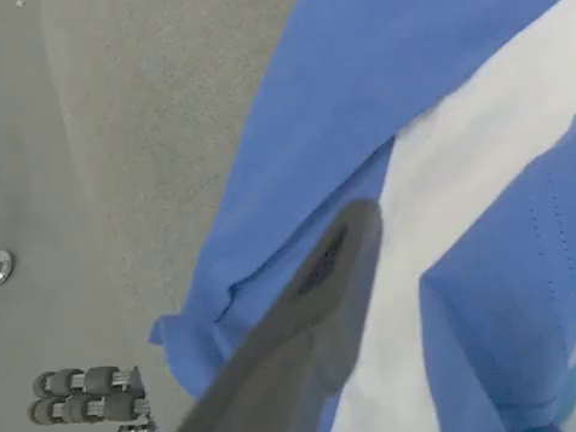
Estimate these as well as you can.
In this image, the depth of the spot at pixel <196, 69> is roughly 0.306 m.
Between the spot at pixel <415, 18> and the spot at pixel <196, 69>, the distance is 0.118 m.
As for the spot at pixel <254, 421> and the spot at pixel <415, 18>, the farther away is the spot at pixel <415, 18>.
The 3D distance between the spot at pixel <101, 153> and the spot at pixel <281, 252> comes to 0.135 m.
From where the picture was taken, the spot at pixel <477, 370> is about 0.159 m away.
